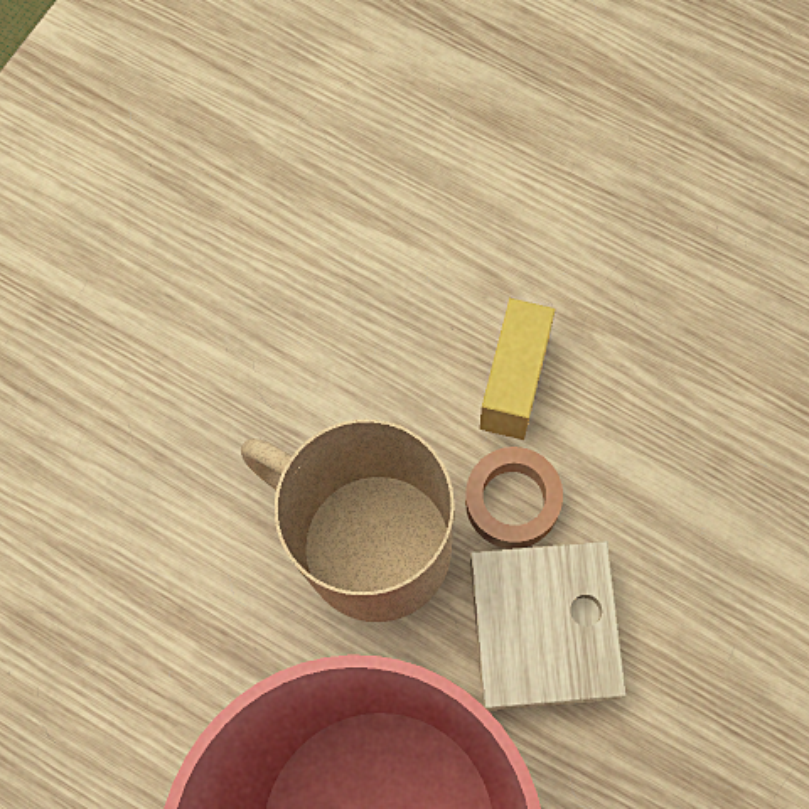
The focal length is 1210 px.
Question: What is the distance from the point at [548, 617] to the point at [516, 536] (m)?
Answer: 0.04

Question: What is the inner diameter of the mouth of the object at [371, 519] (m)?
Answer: 0.07

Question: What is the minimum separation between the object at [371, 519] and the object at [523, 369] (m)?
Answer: 0.04

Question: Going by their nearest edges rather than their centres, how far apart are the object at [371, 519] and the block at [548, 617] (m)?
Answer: 0.01

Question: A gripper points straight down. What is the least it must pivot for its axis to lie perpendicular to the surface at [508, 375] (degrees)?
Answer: 0

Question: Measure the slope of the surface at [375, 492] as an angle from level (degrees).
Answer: 0

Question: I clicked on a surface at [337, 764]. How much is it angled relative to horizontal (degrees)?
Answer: 0

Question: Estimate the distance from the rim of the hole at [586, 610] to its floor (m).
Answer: 0.01

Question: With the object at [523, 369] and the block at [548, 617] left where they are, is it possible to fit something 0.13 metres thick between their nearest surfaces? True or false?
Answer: False

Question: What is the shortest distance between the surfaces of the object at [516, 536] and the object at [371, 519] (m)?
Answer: 0.01

